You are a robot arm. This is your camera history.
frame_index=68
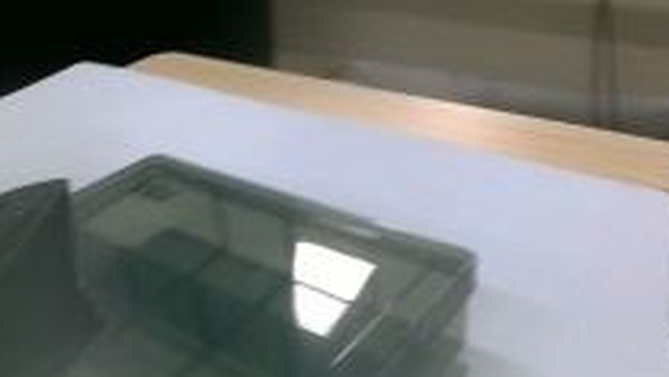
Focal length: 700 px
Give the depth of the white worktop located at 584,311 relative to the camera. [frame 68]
About 32.0 cm

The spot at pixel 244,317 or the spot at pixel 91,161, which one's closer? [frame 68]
The spot at pixel 244,317

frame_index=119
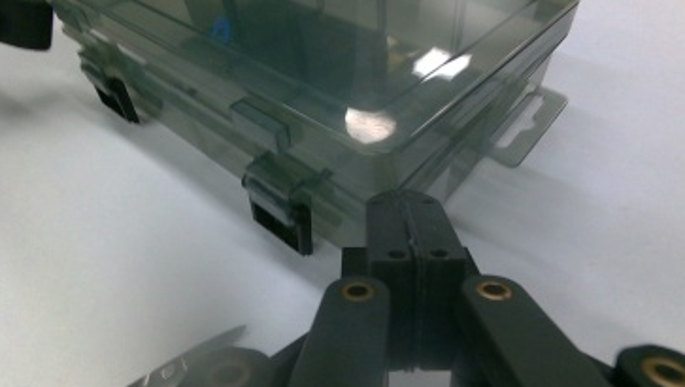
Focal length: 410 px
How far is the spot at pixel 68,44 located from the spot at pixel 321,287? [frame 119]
About 24.2 cm

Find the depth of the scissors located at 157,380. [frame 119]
About 12.7 cm

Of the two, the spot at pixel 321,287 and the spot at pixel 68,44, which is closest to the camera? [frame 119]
The spot at pixel 321,287

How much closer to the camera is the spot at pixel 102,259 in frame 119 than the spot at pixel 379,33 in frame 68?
158.9 cm

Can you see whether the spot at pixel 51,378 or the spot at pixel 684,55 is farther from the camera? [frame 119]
The spot at pixel 684,55

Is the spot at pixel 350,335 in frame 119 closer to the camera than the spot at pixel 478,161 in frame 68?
Yep

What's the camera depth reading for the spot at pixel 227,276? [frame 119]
About 14.8 cm

